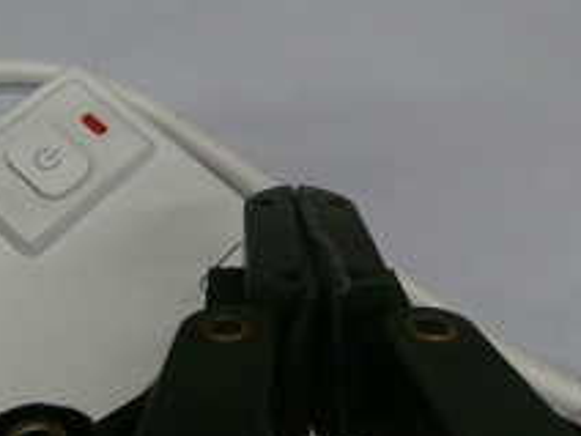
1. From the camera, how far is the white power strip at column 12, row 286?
117 millimeters
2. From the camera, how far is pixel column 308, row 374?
82 millimeters
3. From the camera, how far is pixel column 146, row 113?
162 millimeters
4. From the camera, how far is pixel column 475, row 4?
212 millimeters
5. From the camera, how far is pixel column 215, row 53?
183 millimeters
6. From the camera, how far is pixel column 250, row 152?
170 millimeters
